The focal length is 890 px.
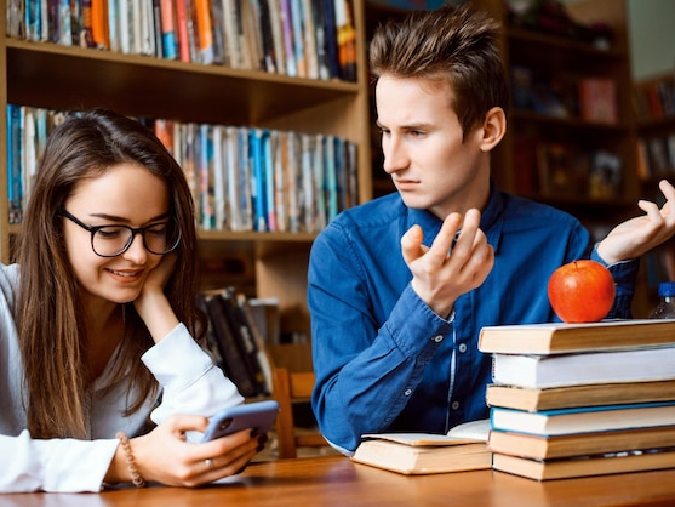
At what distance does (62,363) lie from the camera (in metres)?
1.39

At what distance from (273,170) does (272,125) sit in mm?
368

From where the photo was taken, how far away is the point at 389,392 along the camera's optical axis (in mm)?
1261

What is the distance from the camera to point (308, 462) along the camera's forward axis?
1.27 m

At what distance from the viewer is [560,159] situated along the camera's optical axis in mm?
4445

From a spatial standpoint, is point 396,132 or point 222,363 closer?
point 396,132

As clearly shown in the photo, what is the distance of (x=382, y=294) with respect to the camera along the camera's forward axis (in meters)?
1.50

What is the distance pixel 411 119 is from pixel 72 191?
555 millimetres

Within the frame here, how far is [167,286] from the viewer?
5.13 feet

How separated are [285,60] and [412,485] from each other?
1.62m

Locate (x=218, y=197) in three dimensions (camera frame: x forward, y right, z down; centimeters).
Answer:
(231, -31, -15)

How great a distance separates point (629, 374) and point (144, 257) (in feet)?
2.45

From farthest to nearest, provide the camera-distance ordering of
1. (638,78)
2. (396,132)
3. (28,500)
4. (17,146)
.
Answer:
(638,78)
(17,146)
(396,132)
(28,500)

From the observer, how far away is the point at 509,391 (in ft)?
3.59

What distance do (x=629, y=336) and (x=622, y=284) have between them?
15.0 inches

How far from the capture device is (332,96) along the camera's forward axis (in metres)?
2.55

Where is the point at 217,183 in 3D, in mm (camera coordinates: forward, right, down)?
(2317, -314, -182)

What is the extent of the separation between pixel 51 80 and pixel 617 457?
1.64 metres

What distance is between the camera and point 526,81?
4304mm

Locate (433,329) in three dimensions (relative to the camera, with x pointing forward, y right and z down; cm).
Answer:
(118, 13, 10)

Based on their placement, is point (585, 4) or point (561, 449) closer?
point (561, 449)

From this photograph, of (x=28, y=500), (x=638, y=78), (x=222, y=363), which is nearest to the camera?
(x=28, y=500)
